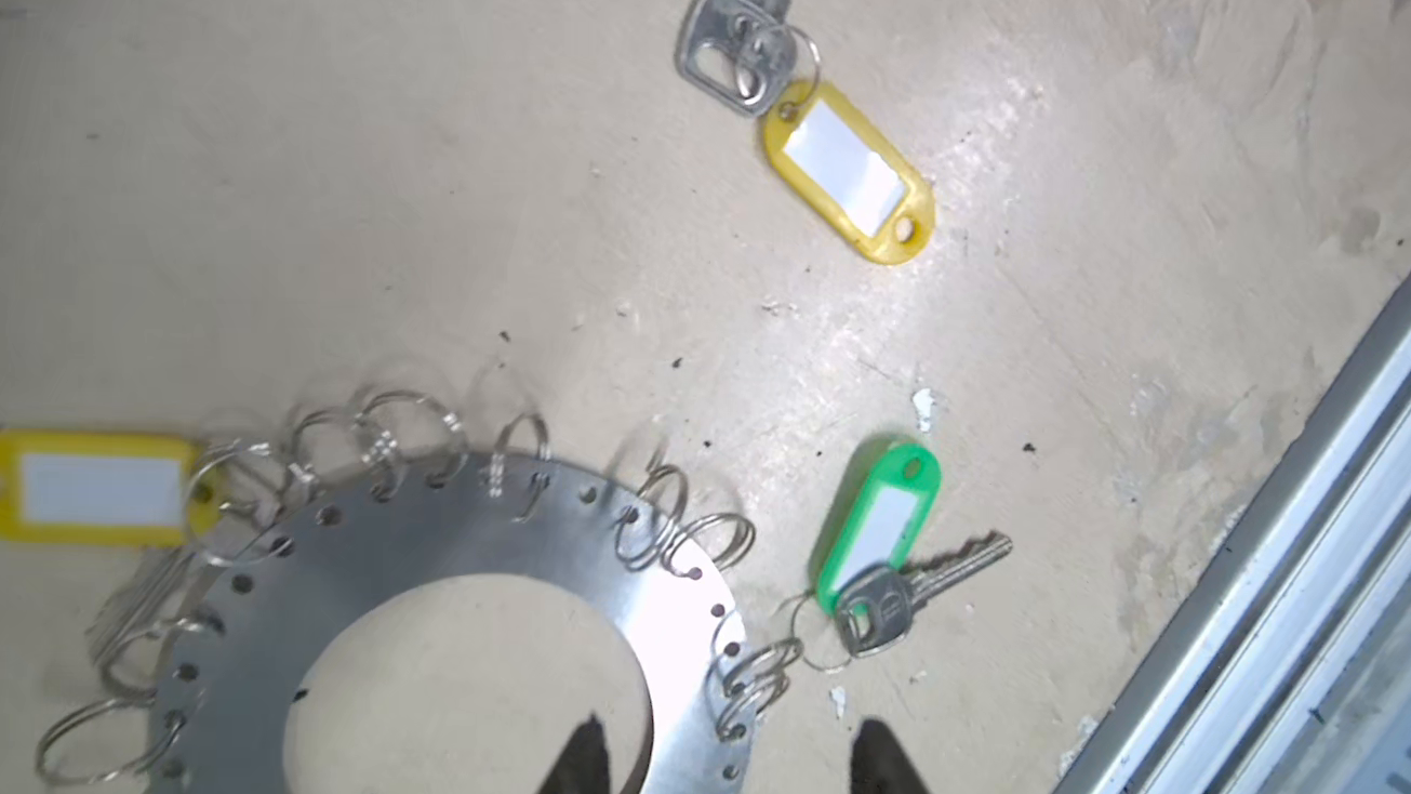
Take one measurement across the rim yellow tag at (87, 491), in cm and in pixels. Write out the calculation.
True size ≈ 2.3 cm
Edge pixels: (86, 544), (90, 431)
Apparent size = √((90 - 86)² + (544 - 431)²) = 113 px
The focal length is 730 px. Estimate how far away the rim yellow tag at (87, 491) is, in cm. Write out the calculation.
Distance = focal length · true size / apparent size = 730 · 2.3 / 113 = 14.9 cm
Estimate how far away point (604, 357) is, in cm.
16.9
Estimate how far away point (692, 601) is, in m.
0.185
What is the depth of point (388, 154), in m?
0.151
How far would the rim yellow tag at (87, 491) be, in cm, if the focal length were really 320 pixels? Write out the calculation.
Distance = focal length · true size / apparent size = 320 · 2.3 / 113 = 6.5 cm
